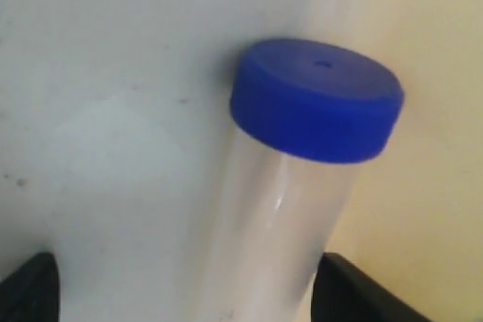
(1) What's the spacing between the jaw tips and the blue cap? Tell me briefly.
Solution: Estimated at 0.061 metres.
